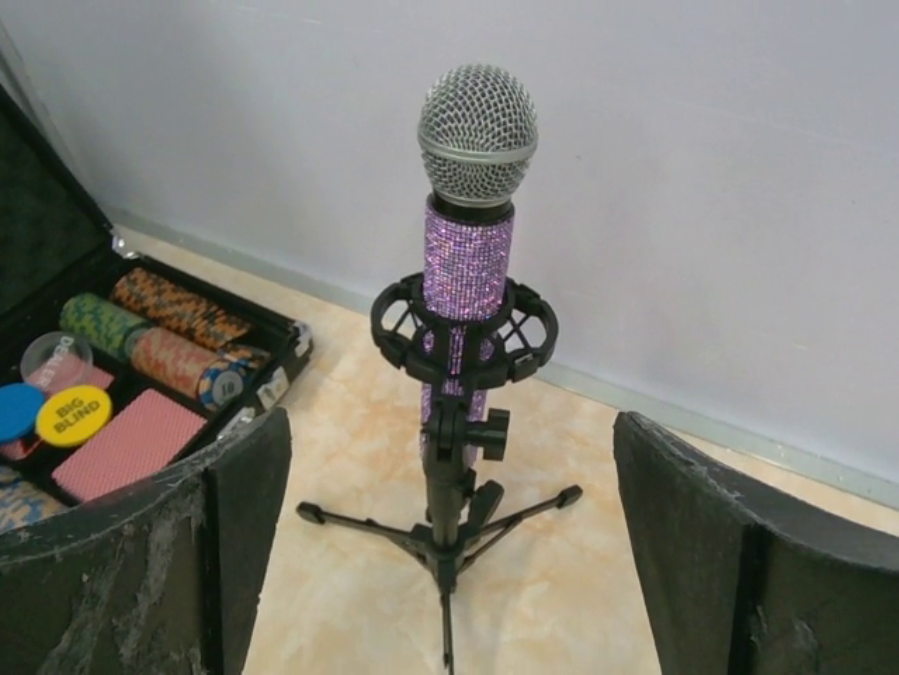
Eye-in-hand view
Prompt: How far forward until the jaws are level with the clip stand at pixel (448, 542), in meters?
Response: ~0.051 meters

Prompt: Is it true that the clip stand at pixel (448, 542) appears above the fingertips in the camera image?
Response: no

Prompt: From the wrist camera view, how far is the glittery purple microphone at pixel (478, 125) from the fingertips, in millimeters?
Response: ~137 millimeters

